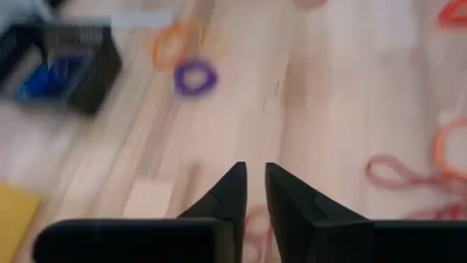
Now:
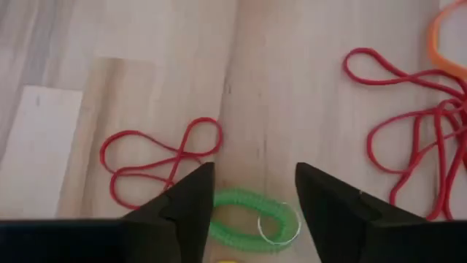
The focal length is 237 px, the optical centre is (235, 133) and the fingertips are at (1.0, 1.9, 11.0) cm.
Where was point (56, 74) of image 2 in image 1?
[157, 171]
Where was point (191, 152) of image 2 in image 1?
[251, 232]
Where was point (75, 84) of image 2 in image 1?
[168, 178]
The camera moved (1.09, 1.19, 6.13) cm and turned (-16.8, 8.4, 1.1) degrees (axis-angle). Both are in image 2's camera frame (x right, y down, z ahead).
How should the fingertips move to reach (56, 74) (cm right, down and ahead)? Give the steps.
Match in image 1: (157, 171)
Lens distortion: small
Corrected for the turn = (157, 171) rotated by (16.8, -8.4, -1.1) degrees = (117, 103)
Shift in x = 117 − 56 = 61 px
Pixels from centre = 117 − 235 = -118 px
Depth = (focal length × move right − pixels from centre × move ahead) / shift = (237 × 1.09 − (-118) × 6.13) / 61 = (258.33 − (-723.34)) / 61 = 981.67 / 61 = 16.1 cm
Right of the camera ≈ -12.3 cm
Down from the camera ≈ -4.1 cm
Offset = (right, down, depth) − fingertips = (-12.3, -4.1, 16.1) − (1.0, 1.9, 11.0) = (-13.3, -6.0, 5.1) cm
Between the fingers? no
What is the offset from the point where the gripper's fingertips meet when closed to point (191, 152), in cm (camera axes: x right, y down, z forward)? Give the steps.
Match in image 1: (251, 232)
Lens distortion: small
Corrected for the turn = (251, 232) rotated by (16.8, -8.4, -1.1) degrees = (217, 157)
Shift in x = 217 − 191 = 26 px
Pixels from centre = 217 − 235 = -18 px
Depth = (focal length × move right − pixels from centre × move ahead) / shift = (237 × 1.09 − (-18) × 6.13) / 26 = (258.33 − (-110.34)) / 26 = 368.67 / 26 = 14.2 cm
Right of the camera = (x − centre x) × depth / focal length = (191 − 235) × 14.2 / 237 = -2.6 cm
Down from the camera = (y − centre y) × depth / focal length = (152 − 133) × 14.2 / 237 = 1.1 cm
Offset = (right, down, depth) − fingertips = (-2.6, 1.1, 14.2) − (1.0, 1.9, 11.0) = (-3.6, -0.8, 3.2) cm
Between the fingers? no
